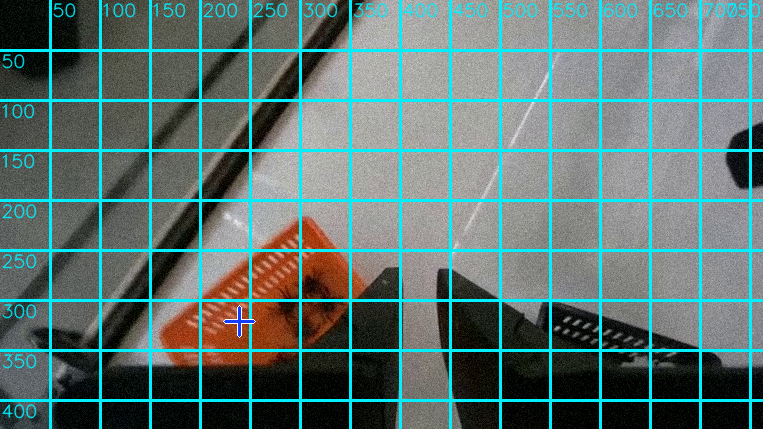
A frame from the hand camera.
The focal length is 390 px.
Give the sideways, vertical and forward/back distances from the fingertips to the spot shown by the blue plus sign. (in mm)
143 to the left; 153 down; 202 forward

